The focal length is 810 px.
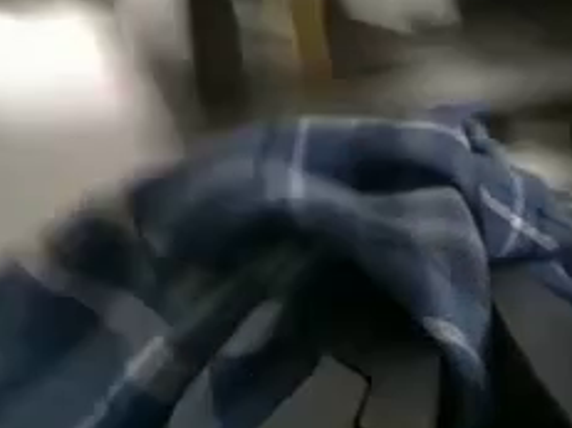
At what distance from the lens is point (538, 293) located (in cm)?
8.9

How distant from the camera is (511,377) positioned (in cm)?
7.7

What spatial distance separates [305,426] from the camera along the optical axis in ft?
0.209

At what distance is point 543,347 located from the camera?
2.93 inches

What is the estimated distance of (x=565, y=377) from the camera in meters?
0.069

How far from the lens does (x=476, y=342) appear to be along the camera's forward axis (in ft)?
0.275
